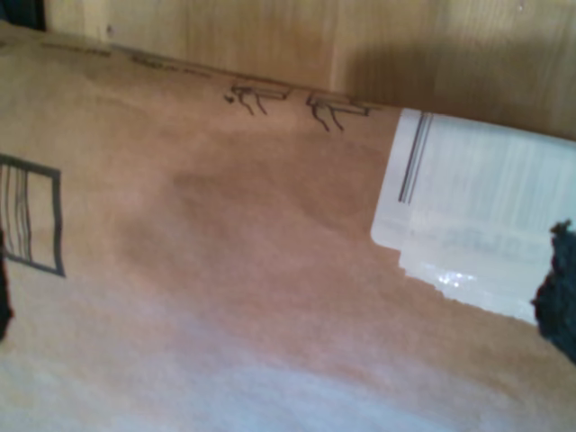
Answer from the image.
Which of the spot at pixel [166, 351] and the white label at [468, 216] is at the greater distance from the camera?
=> The spot at pixel [166, 351].
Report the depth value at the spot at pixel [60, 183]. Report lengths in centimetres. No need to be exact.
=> 17 centimetres.
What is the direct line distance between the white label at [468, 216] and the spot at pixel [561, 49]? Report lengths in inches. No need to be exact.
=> 4 inches.
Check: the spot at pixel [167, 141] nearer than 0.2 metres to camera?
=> Yes.
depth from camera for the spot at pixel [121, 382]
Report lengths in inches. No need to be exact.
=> 8 inches.
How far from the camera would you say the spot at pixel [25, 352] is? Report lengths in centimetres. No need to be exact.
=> 21 centimetres.
